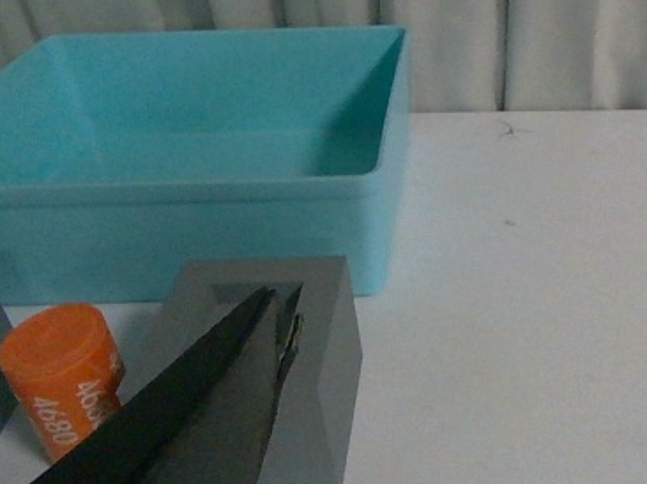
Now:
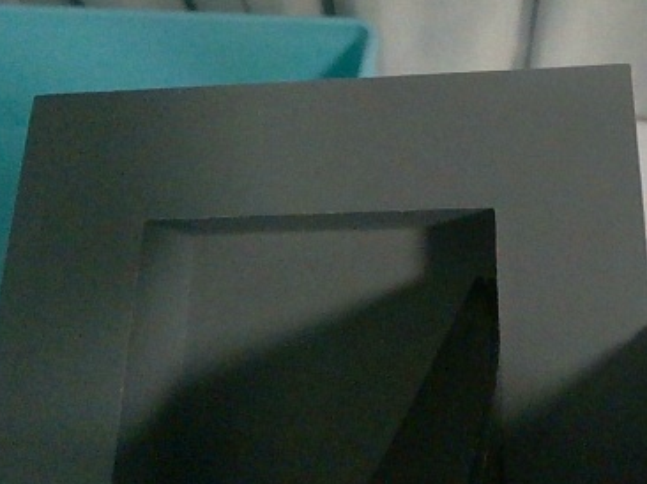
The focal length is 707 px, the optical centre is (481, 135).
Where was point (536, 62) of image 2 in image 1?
[510, 66]
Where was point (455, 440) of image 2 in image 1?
on the gripper
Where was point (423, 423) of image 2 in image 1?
on the gripper
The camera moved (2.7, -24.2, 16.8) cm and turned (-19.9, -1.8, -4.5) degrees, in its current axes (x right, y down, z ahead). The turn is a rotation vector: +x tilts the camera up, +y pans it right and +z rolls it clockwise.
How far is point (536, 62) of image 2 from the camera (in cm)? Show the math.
Same point in image 1: (510, 66)
Lens distortion: small
Without the rotation = (510, 66) rotated by (19.9, 1.8, 4.5) degrees = (553, -198)
Parallax in y = -198 - 62 = -260 px
Pixels from centre = -198 - 135 = -333 px
Depth = (focal length · move down - pixels from centre · move ahead) / parallax = (707 · (-24.2) - (-333) · 16.8) / (-260) = (-17109.4 - (-5594.4)) / (-260) = -11515 / (-260) = 44.3 cm
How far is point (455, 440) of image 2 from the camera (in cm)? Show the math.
Same point in image 1: it moves with the camera, so can't triangulate
Estimated depth ≈ 6.9 cm
